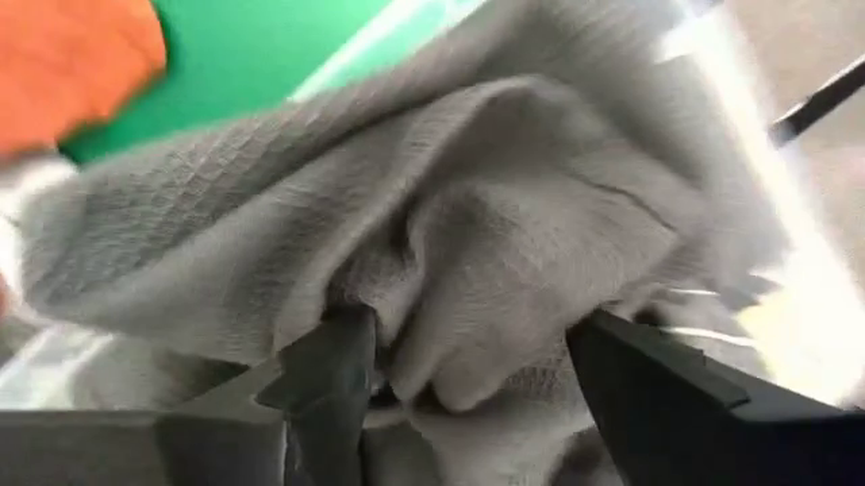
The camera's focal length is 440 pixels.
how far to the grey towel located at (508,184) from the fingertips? Approx. 3.4 centimetres.
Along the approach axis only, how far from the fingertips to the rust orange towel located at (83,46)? Approx. 12.9 centimetres.
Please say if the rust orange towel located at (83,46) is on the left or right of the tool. Left.
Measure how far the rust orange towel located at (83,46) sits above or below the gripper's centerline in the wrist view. Up: 7.2 centimetres.
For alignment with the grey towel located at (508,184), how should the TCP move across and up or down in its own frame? Right: 0.6 centimetres, up: 3.3 centimetres.
